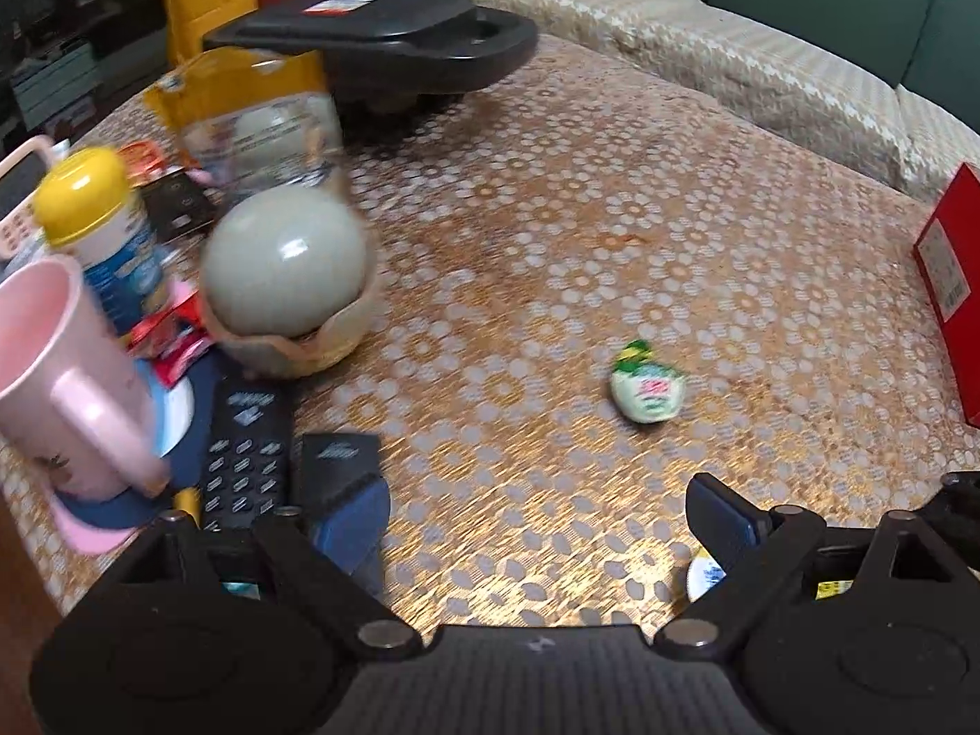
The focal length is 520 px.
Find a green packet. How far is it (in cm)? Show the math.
Position in the image: (646, 390)
Edges: (616, 360), (676, 415)
Size in the image = sqrt((676 - 616)**2 + (415 - 360)**2) = 81 px
True size ~ 4.1 cm
Depth = focal length * true size / size in the image = 520 * 4.1 / 81 = 26.3 cm
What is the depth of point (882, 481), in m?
0.245
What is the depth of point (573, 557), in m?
0.210
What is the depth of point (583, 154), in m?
0.406
